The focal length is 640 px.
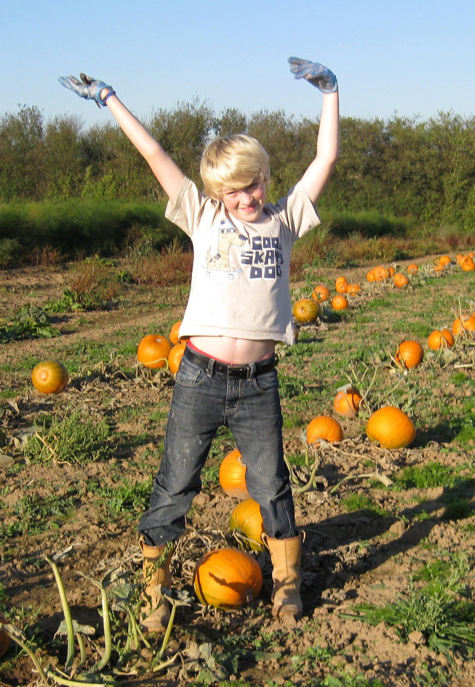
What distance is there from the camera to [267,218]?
9.16 feet

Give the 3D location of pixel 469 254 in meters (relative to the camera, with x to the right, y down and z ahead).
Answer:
(7.08, -2.72, 19.45)

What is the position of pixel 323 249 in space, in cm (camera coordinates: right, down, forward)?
(277, -302, 2045)

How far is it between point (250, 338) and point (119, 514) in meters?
1.83

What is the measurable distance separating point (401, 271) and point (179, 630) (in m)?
14.9

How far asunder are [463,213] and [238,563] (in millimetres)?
35578

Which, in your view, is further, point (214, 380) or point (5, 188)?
point (5, 188)

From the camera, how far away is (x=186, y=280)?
1509 cm

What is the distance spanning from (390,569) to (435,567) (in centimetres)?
23

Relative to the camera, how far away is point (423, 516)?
3.90 m

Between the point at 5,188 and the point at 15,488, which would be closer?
the point at 15,488

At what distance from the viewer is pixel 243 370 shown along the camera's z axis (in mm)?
2678

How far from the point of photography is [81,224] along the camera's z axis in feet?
60.1

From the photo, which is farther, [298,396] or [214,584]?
[298,396]

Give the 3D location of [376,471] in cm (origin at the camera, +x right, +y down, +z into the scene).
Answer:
(94, 86, 429)

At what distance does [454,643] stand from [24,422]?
4060mm

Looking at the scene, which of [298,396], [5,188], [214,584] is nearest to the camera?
[214,584]

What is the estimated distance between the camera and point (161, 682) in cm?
241

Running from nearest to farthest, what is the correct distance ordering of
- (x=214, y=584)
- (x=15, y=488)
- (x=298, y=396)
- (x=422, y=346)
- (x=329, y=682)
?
(x=329, y=682), (x=214, y=584), (x=15, y=488), (x=298, y=396), (x=422, y=346)

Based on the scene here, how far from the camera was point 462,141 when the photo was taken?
36.2 m

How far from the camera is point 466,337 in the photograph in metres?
7.70

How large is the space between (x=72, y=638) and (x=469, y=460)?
3347 mm

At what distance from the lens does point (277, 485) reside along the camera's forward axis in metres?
2.79
